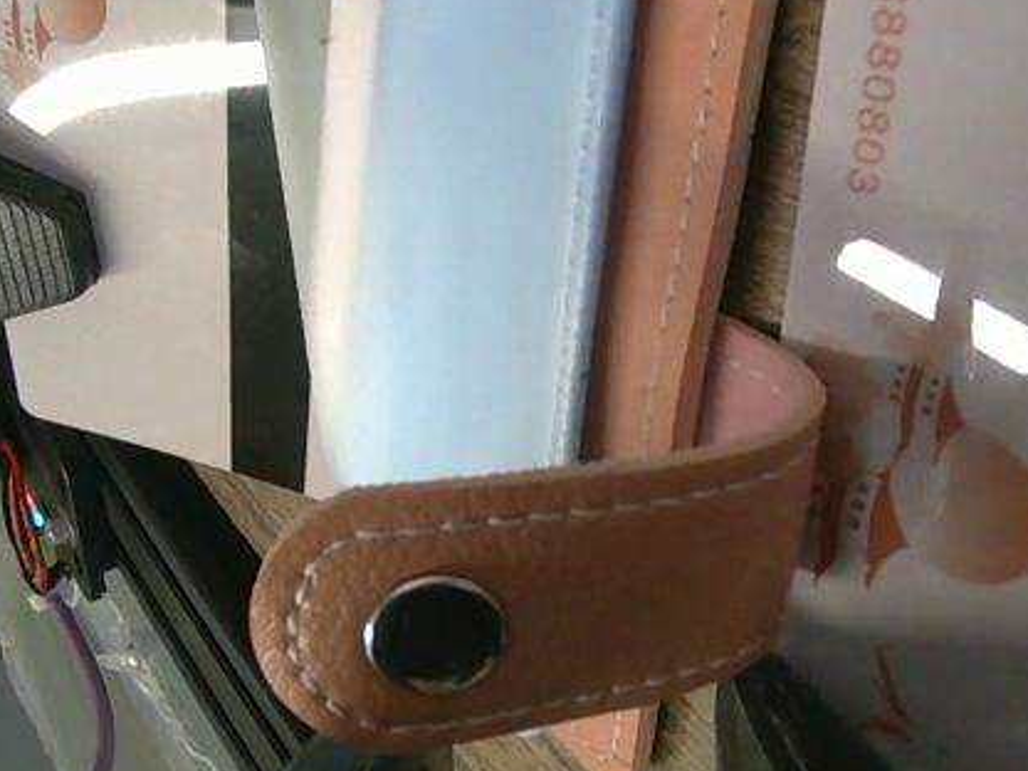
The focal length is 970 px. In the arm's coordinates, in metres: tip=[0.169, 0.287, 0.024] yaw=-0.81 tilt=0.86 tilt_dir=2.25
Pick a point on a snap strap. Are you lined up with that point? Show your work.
Snap strap: pixel (522, 574)
Going straight down, the gripper lands at: (678, 653)
Gap right in the image ≈ 0.013 m (measured in the arm's xy plane; from this camera angle, the point appears left of the landing spot)
Gap up in the image ≈ 0.029 m
Image right, in the arm's axes = (cos(yaw), sin(yaw)) = (cos(-0.81), sin(-0.81)) = (0.689, -0.724)
Image up, in the arm's axes = (-sin(yaw), cos(yaw)) = (0.724, 0.689)
Move = gap right * image right + gap up * image up = 0.013 * (0.689, -0.724) + 0.029 * (0.724, 0.689) = (0.030, 0.011) m
New position = tip + move = (0.169, 0.287) + (0.030, 0.011) = (0.199, 0.298) m
Distance to move = sqrt(0.030^2 + 0.011^2) = 0.032 m
Lined up (within 0.02 m)? 0.032 >= 0.02, so no
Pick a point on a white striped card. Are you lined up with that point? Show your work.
White striped card: pixel (149, 142)
Going straight down, the gripper lands at: (678, 653)
Gap right in the image ≈ -0.074 m
Gap up in the image ≈ 0.048 m
Image right, in the arm's axes = (cos(yaw), sin(yaw)) = (cos(-0.81), sin(-0.81)) = (0.689, -0.724)
Image up, in the arm's axes = (-sin(yaw), cos(yaw)) = (0.724, 0.689)
Move = gap right * image right + gap up * image up = -0.074 * (0.689, -0.724) + 0.048 * (0.724, 0.689) = (-0.016, 0.087) m
New position = tip + move = (0.169, 0.287) + (-0.016, 0.087) = (0.153, 0.374) m
Distance to move = sqrt((-0.016)^2 + 0.087^2) = 0.088 m
Lined up (within 0.02 m)? 0.088 >= 0.02, so no
